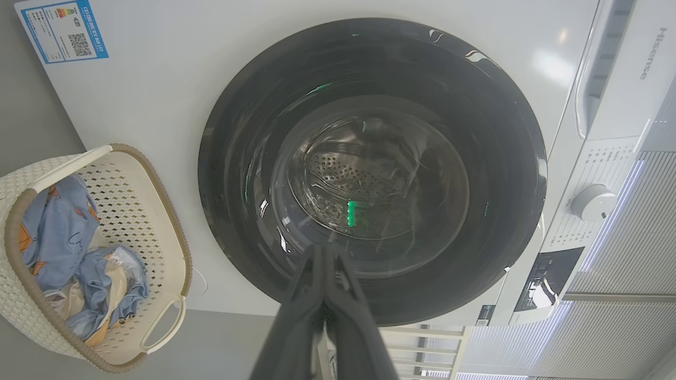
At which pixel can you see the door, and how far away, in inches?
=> (244,121), 15.4 inches
